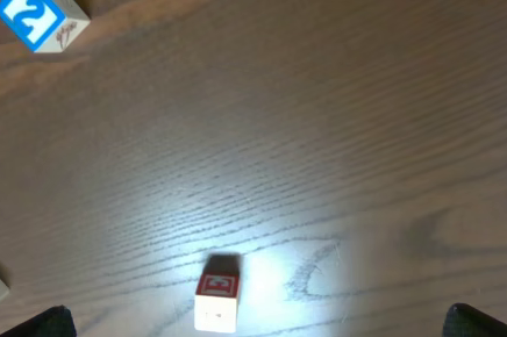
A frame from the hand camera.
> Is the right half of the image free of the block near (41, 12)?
yes
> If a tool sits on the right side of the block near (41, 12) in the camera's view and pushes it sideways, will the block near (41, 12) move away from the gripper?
yes
